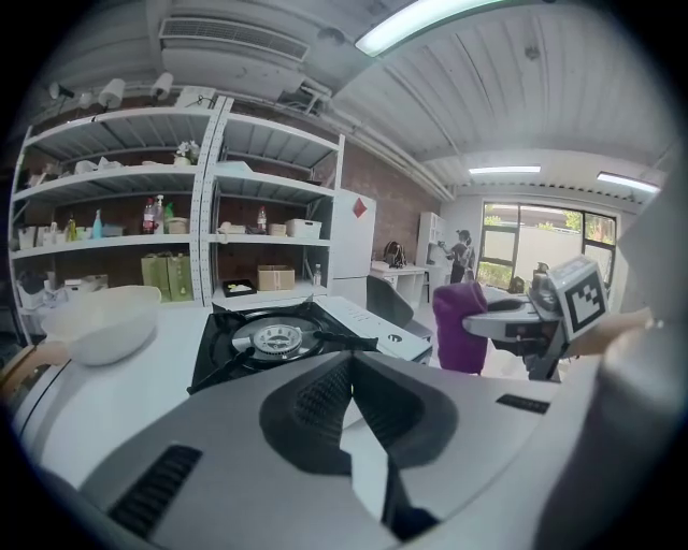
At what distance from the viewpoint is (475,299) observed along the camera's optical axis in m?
0.18

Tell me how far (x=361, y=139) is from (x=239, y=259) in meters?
2.17

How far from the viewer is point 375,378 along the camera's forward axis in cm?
8.2

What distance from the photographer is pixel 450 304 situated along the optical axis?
0.20 m

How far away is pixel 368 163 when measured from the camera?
2.27m

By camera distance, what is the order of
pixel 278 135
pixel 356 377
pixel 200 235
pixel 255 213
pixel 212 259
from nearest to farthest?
pixel 356 377 < pixel 200 235 < pixel 278 135 < pixel 212 259 < pixel 255 213

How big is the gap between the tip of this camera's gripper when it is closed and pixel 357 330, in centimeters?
15.2

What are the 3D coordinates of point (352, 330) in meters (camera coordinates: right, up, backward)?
(0.008, -0.091, -0.255)

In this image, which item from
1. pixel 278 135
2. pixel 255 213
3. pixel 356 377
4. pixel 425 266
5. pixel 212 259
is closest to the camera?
pixel 356 377

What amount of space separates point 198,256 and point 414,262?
373.6 centimetres

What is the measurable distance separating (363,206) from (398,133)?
184.5 centimetres

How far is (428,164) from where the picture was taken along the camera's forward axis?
2.90m

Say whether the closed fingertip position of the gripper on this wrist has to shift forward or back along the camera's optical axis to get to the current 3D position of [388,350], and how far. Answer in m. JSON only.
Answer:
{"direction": "forward", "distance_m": 0.095}

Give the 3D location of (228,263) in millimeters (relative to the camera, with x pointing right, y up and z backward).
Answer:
(-1186, 108, -1418)

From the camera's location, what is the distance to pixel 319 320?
0.28 meters

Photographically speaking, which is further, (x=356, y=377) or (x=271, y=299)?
(x=271, y=299)

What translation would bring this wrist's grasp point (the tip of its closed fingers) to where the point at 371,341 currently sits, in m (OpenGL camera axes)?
(0.022, -0.029, -0.082)

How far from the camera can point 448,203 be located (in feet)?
12.85

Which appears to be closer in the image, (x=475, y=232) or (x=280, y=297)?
(x=280, y=297)

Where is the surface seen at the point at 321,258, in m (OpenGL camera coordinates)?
(-0.236, 0.153, -1.515)

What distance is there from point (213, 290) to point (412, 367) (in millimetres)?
1409

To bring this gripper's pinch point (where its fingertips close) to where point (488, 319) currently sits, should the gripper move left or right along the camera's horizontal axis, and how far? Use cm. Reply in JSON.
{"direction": "right", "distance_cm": 17.1}

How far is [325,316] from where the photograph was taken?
297 millimetres

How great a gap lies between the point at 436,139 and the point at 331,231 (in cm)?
258.4

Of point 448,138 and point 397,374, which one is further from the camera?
point 448,138

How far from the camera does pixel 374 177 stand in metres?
2.40

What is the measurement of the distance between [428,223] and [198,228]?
12.546 feet
